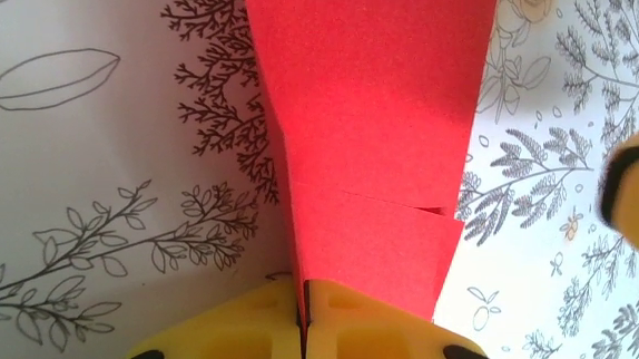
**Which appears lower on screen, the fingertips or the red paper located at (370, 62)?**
The fingertips

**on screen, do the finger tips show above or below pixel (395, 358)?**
Above

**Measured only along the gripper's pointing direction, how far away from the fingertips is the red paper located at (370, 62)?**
33 millimeters

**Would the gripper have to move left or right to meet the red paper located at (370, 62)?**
Right

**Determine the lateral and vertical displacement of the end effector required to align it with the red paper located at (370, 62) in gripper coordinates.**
Right: 16 millimeters / up: 43 millimeters

